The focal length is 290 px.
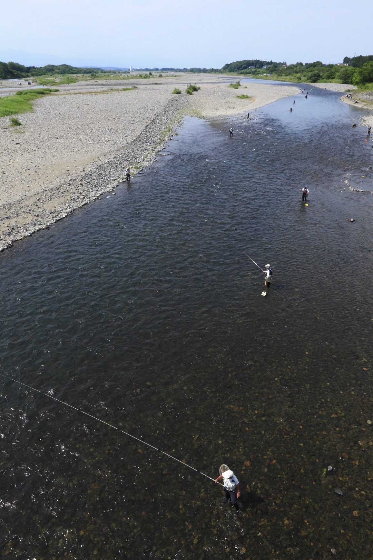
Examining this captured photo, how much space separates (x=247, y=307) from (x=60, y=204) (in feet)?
94.0

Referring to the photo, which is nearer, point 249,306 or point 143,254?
point 249,306

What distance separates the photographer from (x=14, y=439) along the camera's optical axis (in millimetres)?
15242

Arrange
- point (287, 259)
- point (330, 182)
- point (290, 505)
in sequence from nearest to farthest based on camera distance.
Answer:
point (290, 505) < point (287, 259) < point (330, 182)

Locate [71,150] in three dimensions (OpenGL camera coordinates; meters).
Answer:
(-21.65, 24.22, -54.69)

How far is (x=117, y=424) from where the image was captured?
15789 millimetres

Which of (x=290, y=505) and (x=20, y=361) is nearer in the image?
(x=290, y=505)

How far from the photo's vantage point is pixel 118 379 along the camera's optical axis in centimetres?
1822

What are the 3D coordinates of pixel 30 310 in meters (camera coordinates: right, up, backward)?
(-12.29, -2.38, -22.97)

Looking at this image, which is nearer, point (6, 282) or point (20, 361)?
point (20, 361)

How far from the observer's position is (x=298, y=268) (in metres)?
28.0

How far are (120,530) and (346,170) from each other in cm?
5861

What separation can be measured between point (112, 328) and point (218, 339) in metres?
7.92

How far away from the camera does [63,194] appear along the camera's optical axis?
40219 millimetres

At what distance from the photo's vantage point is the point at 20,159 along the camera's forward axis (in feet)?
160

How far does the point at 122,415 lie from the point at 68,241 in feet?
70.9

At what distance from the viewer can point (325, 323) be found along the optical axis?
21984 mm

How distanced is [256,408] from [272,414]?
901mm

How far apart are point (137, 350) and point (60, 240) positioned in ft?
59.8

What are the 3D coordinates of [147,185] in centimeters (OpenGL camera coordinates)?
(-625, 1522, -4672)

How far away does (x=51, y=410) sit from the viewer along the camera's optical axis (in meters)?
16.5

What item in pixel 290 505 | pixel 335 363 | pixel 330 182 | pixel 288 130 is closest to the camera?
pixel 290 505

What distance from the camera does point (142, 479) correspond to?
1365 cm
